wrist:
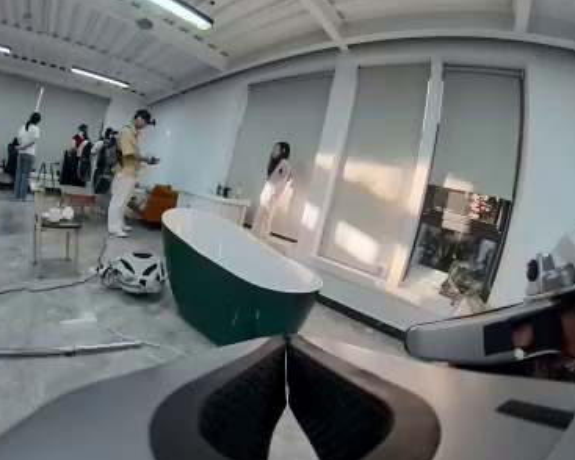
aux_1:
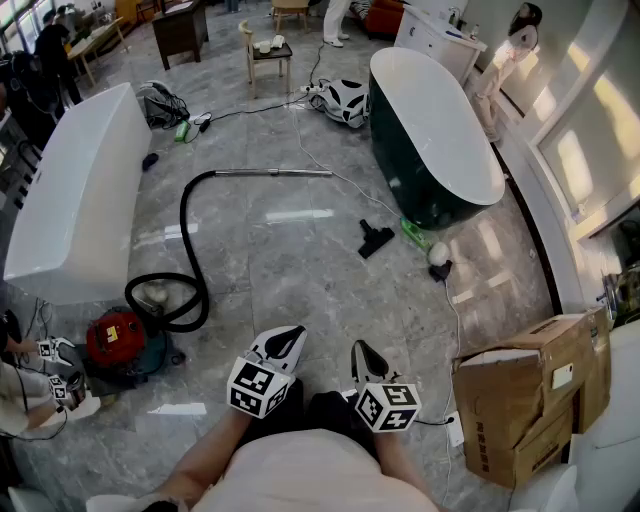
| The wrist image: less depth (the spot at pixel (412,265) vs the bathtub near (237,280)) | the bathtub near (237,280) |
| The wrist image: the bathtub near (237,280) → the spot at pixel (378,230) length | 5.0 ft |
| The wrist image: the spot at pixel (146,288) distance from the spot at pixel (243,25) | 10.1 ft |
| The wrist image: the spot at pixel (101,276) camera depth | 4.9 ft |
